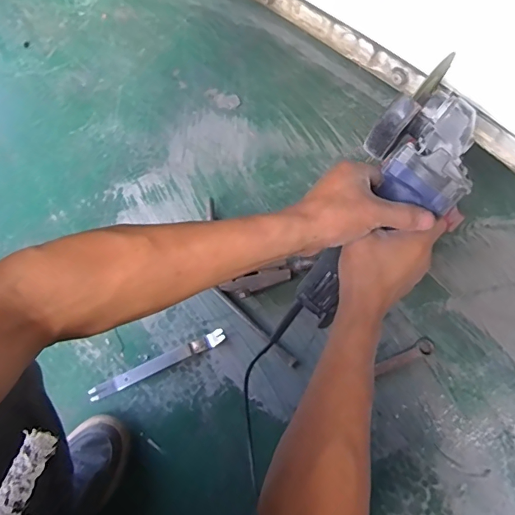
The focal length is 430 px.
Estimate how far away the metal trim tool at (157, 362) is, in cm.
72.4
